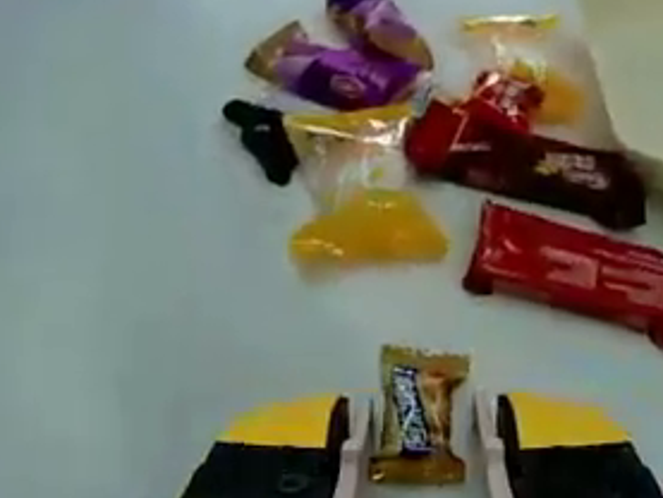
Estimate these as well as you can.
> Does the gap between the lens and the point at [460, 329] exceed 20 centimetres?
No.
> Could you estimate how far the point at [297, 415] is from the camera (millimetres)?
About 98 millimetres.
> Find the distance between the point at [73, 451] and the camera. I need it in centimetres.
About 15.5 centimetres.
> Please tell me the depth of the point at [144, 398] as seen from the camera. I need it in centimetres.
About 16.4 centimetres.
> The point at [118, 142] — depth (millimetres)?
About 236 millimetres.
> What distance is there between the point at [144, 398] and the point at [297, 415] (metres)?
About 0.090 metres.
